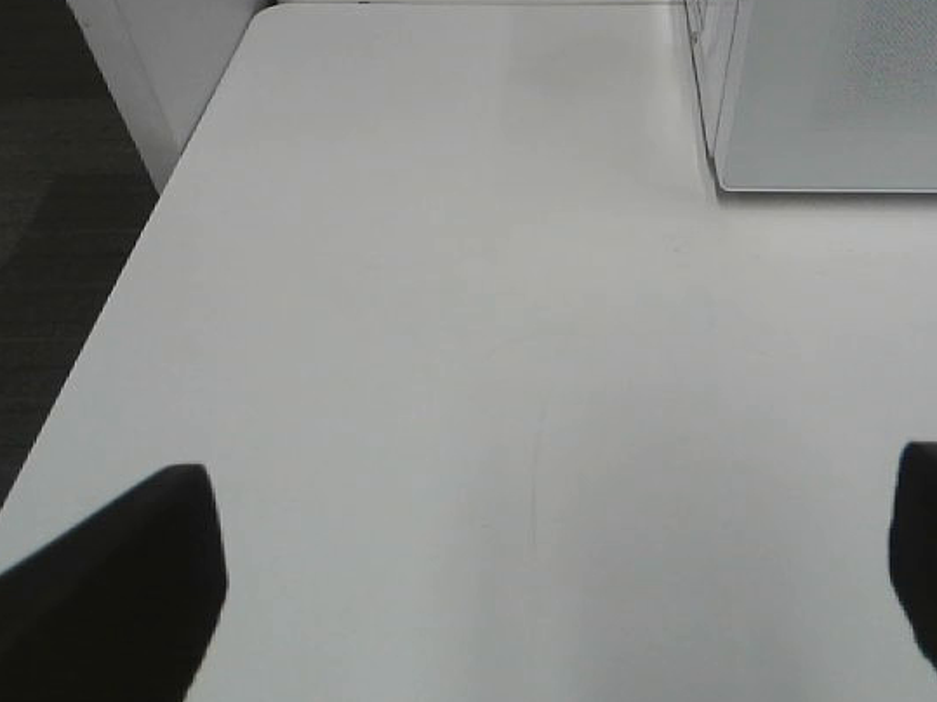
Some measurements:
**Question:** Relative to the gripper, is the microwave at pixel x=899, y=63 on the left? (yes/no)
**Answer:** No.

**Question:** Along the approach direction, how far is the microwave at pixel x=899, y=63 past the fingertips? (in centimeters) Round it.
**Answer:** 36 cm.

